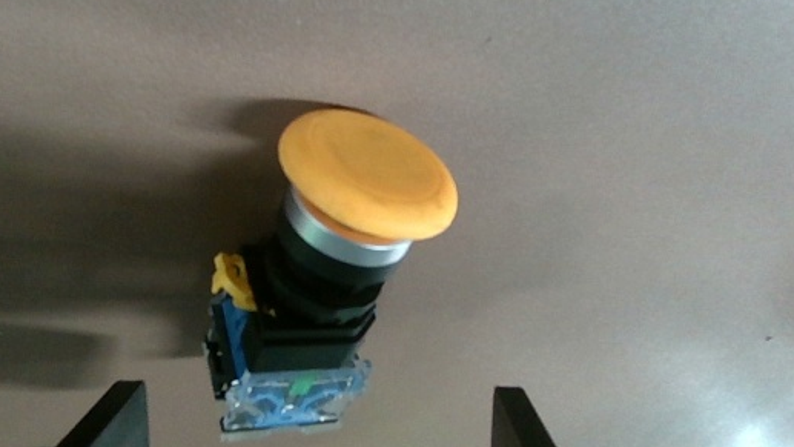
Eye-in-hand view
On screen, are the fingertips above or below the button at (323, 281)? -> Below.
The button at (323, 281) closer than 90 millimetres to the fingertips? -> Yes.
